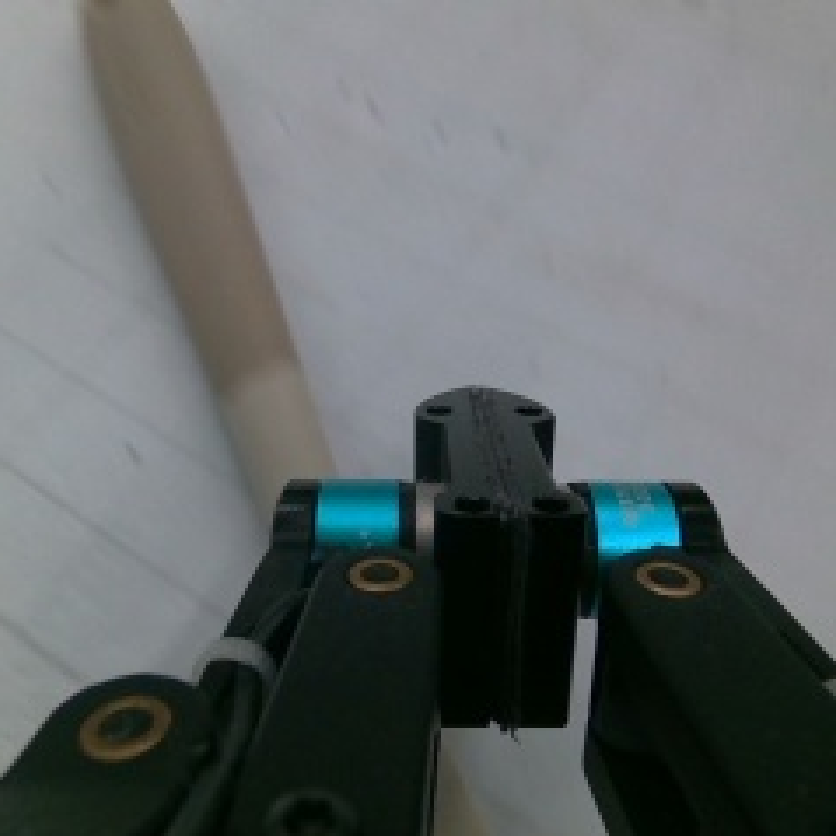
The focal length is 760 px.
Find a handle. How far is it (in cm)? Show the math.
Location: (201, 225)
Edge pixels: (161, 261), (253, 227)
Apparent size = sqrt((253 - 161)**2 + (261 - 227)**2) = 98 px
Physical size ~ 2.0 cm
Depth = focal length * physical size / apparent size = 760 * 2.0 / 98 = 15.5 cm
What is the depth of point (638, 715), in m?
0.065
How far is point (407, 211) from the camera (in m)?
0.161
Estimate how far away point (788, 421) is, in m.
0.143
